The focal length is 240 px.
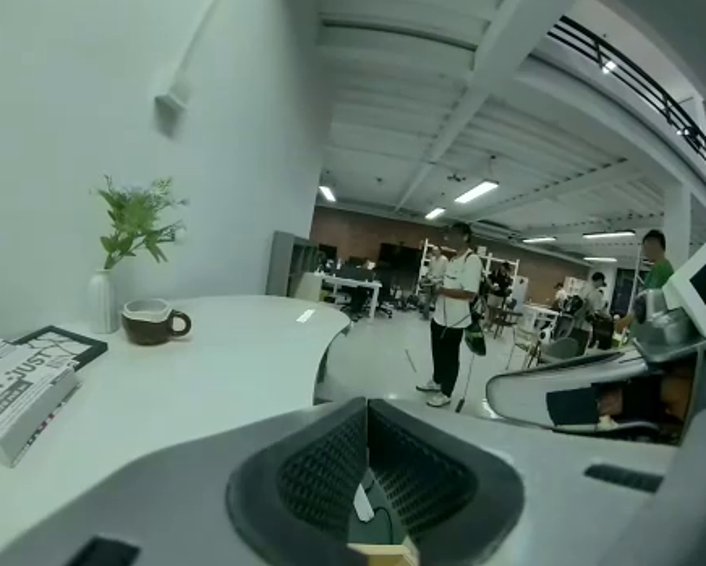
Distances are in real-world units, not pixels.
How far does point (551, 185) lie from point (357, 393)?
3918 millimetres

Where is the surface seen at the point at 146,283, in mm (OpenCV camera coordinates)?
(-567, 1, 562)

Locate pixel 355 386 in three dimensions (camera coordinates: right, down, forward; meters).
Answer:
(0.019, 0.972, 2.190)

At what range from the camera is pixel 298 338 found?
1.973ft

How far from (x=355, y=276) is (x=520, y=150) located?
125.15 inches

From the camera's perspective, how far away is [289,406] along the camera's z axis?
1.096 feet

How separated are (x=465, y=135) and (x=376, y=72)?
129.0cm

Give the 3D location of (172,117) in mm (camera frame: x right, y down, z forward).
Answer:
(-498, -451, 509)

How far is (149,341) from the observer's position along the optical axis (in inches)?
15.00

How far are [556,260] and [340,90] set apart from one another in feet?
16.501

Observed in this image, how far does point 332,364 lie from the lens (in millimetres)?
2575

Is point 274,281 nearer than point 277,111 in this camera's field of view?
No

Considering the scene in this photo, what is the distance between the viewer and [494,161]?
281.5 centimetres

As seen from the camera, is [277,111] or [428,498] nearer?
[428,498]

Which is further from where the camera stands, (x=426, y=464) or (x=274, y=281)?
(x=274, y=281)

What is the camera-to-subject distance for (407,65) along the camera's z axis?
1362 millimetres

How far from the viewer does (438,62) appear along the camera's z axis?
128.4 cm

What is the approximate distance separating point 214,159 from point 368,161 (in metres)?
3.450

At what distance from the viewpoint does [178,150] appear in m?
0.576

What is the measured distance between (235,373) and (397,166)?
4027 mm

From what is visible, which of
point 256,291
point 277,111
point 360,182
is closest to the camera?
point 277,111

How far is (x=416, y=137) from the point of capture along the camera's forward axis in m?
2.758

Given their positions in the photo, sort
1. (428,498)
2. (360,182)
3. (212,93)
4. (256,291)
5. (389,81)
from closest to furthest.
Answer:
(428,498), (212,93), (256,291), (389,81), (360,182)
